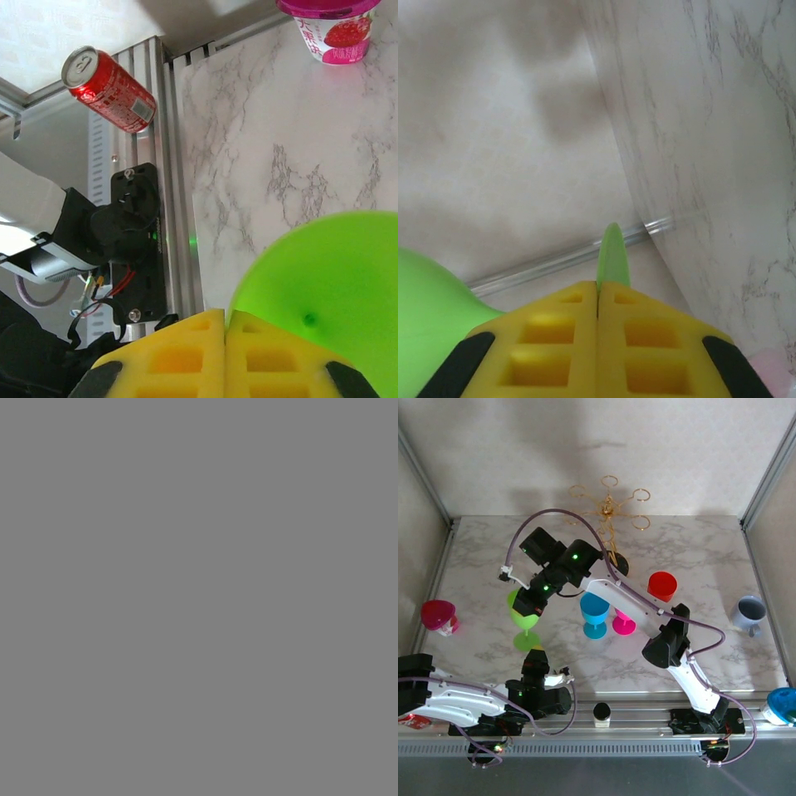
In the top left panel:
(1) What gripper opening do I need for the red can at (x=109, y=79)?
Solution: about 6.2 cm
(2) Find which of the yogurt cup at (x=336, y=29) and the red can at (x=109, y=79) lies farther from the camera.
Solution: the red can
